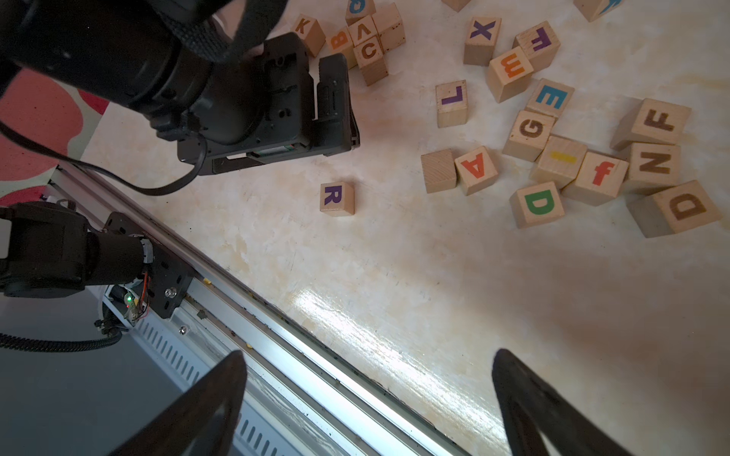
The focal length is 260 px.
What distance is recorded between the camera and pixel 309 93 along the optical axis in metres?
0.17

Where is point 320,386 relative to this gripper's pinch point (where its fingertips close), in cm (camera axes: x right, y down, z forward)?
(-4.9, 11.3, 17.6)

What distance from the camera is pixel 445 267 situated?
0.838ft

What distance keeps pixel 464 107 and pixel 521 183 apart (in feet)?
0.29

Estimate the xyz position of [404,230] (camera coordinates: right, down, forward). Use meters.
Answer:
(0.041, 0.009, 0.274)

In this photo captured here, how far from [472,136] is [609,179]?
0.12 metres

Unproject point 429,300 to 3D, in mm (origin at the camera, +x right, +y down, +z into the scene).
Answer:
(63, 73, 254)

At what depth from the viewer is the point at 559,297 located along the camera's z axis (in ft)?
0.73

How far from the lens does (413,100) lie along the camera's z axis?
0.30 m

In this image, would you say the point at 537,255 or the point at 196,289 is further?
the point at 196,289

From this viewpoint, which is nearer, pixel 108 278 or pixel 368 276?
pixel 368 276

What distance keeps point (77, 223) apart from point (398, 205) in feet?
1.14

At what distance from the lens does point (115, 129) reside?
45.5 centimetres

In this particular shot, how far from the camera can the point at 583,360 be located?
0.693 feet

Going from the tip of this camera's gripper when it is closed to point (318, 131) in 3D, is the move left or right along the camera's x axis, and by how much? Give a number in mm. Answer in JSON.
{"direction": "left", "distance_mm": 33}

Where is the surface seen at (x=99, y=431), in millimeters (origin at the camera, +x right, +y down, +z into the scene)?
(-362, 267, 347)

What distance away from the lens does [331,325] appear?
0.28 m

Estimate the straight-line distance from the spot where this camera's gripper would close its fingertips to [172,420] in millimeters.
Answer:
58

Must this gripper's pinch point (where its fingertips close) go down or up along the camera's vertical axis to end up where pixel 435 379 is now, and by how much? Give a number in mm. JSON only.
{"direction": "down", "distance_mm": 88}

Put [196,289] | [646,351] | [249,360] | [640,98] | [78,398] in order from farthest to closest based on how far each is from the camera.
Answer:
[78,398]
[196,289]
[249,360]
[640,98]
[646,351]

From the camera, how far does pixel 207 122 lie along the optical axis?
149 mm

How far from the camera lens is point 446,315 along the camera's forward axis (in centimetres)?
24.7

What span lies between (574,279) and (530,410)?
20.2 centimetres

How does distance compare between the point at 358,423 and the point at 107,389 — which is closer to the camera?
the point at 358,423

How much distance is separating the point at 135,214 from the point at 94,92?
369 millimetres

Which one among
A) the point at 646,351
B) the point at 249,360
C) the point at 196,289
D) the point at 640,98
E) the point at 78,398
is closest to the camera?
the point at 646,351

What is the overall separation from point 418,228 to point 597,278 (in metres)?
0.16
